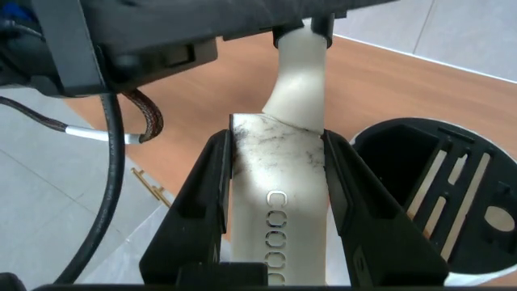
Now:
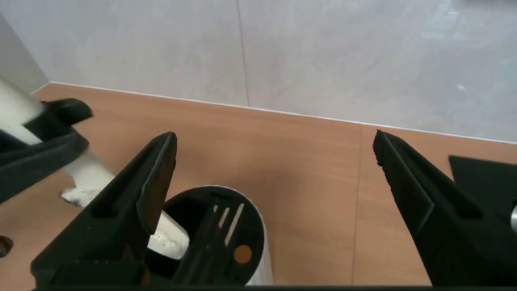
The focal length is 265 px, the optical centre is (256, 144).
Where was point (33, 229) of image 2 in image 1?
[177, 130]
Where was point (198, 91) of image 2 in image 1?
[353, 26]
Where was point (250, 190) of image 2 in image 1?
hidden
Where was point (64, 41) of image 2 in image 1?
out of view
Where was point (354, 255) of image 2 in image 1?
out of view
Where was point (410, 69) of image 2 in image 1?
out of view
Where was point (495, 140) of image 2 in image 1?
out of view
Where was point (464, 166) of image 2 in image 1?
out of view
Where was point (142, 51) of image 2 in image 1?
out of view
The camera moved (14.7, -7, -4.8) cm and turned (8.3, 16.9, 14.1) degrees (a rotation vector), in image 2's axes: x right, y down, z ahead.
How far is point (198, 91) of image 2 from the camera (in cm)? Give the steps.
Match in image 1: (353, 26)
Lens distortion: small
Without the rotation = (353, 26) rotated by (-8.3, -16.9, -14.1) degrees = (245, 65)
Parallax in x = 245 - 198 = 47 px
Pixels from centre = 245 - 256 = -11 px
Depth = (focal length * move right - pixels from centre * move ahead) / parallax = (265 * 14.7 - (-11) * (-4.8)) / 47 = (3895.5 - 52.8) / 47 = 3842.7 / 47 = 81.8 cm
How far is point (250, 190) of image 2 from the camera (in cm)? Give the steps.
Match in image 1: hidden, so can't triangulate
Estimated depth ≈ 59.9 cm
